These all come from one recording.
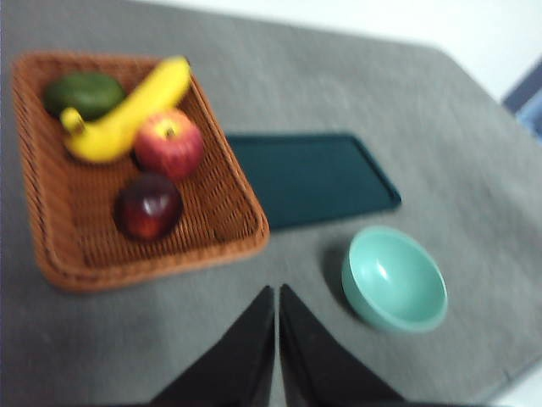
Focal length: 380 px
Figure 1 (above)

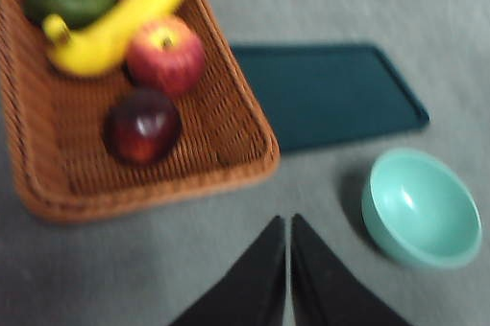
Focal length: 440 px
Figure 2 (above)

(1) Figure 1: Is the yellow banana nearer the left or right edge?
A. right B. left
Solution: B
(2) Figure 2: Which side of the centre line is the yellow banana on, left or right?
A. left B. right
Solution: A
